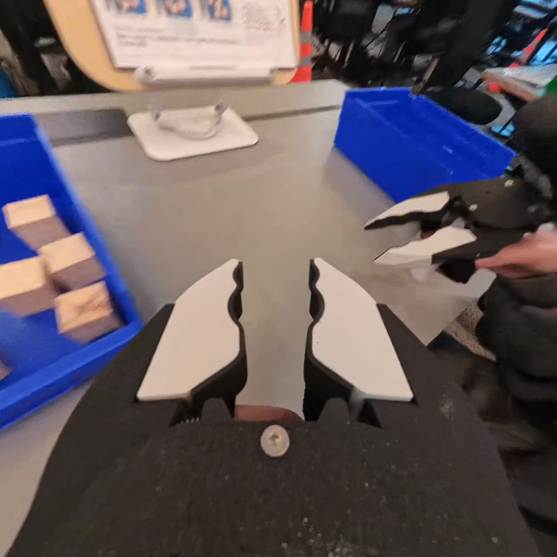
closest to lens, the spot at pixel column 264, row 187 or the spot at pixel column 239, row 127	the spot at pixel column 264, row 187
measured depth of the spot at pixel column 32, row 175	0.30 meters
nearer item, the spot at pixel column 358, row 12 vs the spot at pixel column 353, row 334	the spot at pixel column 353, row 334
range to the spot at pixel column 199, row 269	0.31 meters
